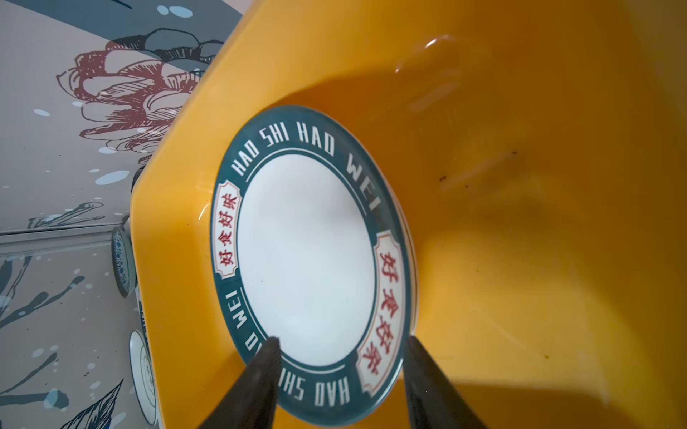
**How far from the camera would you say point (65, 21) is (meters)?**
Roughly 0.188 meters from the viewpoint.

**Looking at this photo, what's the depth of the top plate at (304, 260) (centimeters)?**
16.0 centimeters or so.

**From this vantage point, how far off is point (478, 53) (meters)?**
It's roughly 0.108 meters from the lens.

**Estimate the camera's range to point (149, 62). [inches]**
Looks like 9.3 inches.

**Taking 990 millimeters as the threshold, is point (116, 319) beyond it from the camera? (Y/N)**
N

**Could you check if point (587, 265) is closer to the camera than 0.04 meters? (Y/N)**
N

